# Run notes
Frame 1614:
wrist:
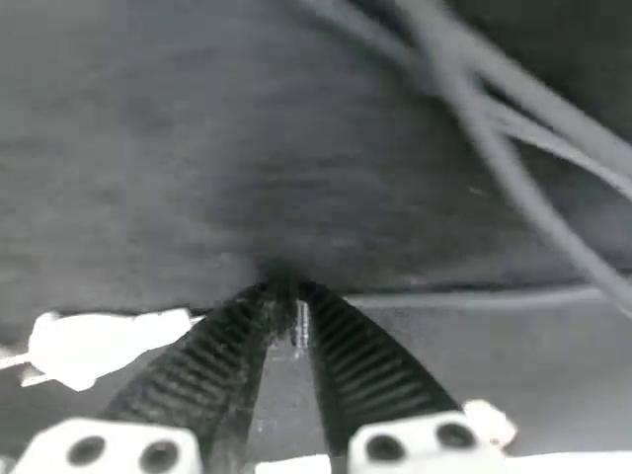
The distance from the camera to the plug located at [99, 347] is 14 centimeters.
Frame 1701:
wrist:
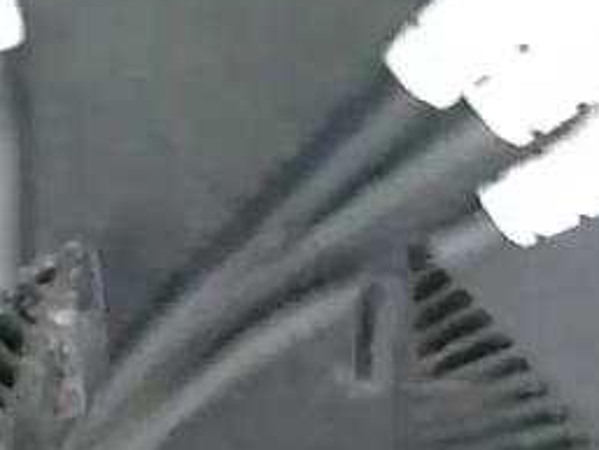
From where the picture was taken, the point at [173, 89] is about 15 centimeters away.
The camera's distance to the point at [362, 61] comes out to 16 centimeters.
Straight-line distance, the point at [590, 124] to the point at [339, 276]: 5 centimeters.
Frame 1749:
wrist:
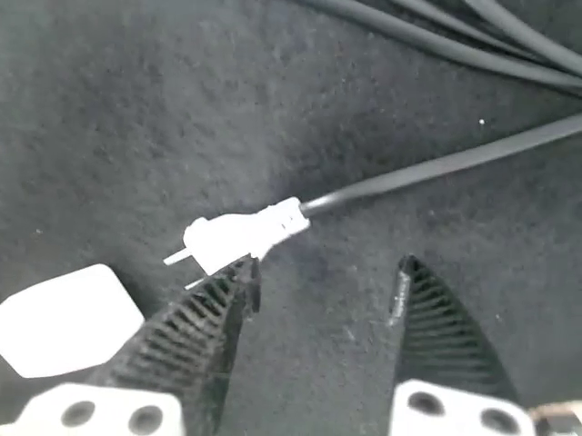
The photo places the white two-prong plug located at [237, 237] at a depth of 13 centimeters.
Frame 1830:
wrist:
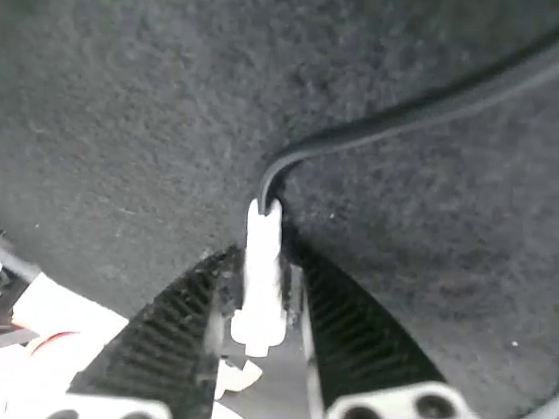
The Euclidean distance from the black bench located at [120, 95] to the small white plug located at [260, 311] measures 6 centimeters.
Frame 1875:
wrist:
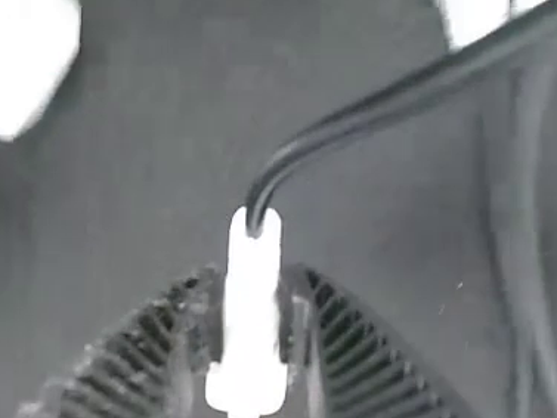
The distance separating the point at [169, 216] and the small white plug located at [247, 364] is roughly 8 centimeters.
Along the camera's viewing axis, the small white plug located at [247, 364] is 12 centimeters out.
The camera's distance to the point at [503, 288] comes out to 20 centimeters.
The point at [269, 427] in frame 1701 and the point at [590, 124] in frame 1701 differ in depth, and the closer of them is the point at [590, 124] in frame 1701.
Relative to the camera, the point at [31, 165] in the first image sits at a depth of 9 centimeters.
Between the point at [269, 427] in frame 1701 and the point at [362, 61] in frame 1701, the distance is 7 centimeters.
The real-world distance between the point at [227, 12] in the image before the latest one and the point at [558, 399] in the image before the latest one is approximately 13 centimeters.
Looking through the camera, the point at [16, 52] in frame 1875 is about 17 centimeters away.
